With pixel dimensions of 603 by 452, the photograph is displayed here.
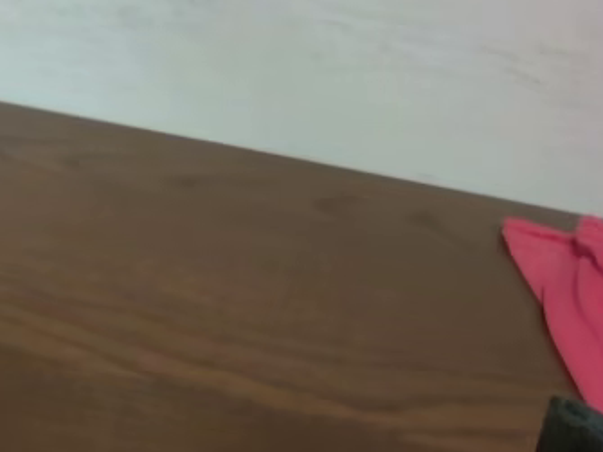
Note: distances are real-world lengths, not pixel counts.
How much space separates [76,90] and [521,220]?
0.460m

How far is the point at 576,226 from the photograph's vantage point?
0.594m

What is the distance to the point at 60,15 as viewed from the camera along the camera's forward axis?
21.91 inches

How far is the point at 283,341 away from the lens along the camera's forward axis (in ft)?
1.213

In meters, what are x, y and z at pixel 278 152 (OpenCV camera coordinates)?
(-0.026, -0.077, 0.611)

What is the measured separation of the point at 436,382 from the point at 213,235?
20.1cm

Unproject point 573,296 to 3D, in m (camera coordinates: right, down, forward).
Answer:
(0.207, 0.054, 0.466)

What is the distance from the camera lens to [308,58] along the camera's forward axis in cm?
56.1

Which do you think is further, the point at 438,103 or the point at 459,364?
the point at 438,103

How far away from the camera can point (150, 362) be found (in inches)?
13.00

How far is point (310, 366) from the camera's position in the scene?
0.355m

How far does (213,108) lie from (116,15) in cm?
12.9

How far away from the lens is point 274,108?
0.587 meters

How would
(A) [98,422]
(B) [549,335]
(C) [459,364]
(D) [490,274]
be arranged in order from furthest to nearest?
(D) [490,274] > (B) [549,335] > (C) [459,364] > (A) [98,422]

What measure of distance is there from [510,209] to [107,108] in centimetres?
42.7

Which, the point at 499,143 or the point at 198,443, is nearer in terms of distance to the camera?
the point at 198,443

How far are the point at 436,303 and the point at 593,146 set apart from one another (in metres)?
0.272

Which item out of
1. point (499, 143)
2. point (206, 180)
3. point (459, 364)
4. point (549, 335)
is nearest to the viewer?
point (459, 364)

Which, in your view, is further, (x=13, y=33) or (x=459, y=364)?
(x=13, y=33)

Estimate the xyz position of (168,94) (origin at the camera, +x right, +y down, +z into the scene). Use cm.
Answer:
(-13.7, -13.4, 58.7)

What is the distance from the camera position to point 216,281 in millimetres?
408

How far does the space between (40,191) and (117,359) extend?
205 mm

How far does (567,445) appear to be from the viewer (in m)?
0.091
